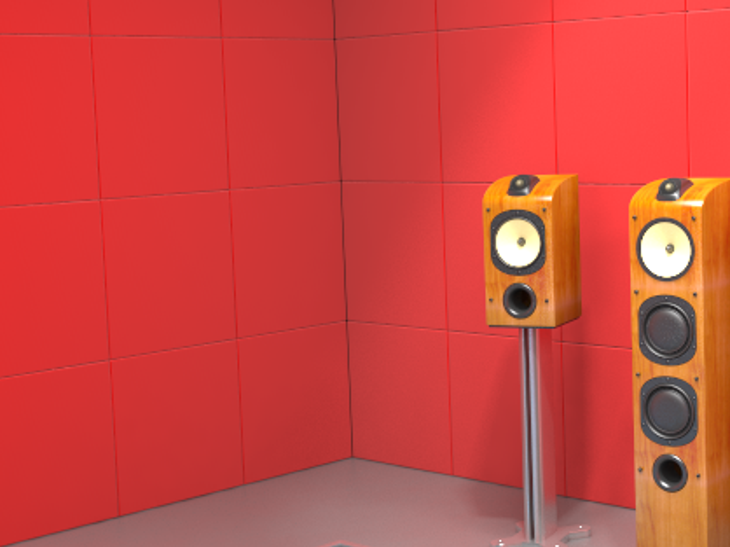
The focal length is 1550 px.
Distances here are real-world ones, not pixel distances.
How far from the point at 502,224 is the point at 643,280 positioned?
0.49 m

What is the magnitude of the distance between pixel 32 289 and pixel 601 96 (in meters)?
1.80

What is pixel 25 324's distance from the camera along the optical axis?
470 cm

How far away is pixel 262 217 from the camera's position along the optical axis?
5302 mm

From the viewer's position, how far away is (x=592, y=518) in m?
4.65

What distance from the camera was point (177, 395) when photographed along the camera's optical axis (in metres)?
5.09

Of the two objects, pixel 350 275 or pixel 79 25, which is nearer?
pixel 79 25

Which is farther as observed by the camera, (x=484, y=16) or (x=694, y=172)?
(x=484, y=16)

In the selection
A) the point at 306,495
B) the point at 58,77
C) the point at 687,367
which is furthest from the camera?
the point at 306,495

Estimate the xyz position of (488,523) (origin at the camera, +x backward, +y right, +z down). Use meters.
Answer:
(-4.65, 0.37, 0.75)

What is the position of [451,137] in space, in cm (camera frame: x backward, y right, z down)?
(-512, 29, -45)

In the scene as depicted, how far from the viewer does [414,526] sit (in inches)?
183

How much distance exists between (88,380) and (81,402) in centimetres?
7

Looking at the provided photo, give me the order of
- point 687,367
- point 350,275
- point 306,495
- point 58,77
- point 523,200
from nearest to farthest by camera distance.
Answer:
point 687,367
point 523,200
point 58,77
point 306,495
point 350,275

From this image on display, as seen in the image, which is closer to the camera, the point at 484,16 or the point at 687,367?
the point at 687,367

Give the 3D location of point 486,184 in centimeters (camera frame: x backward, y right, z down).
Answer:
(-503, 40, -29)

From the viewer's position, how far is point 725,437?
3.95 m

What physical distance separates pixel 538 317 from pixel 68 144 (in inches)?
61.4

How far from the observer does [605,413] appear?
476 centimetres

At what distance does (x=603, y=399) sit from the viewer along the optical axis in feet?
15.6

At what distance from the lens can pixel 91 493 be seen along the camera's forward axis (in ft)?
16.0

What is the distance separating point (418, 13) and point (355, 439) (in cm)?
155

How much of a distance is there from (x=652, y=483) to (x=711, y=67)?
48.1 inches
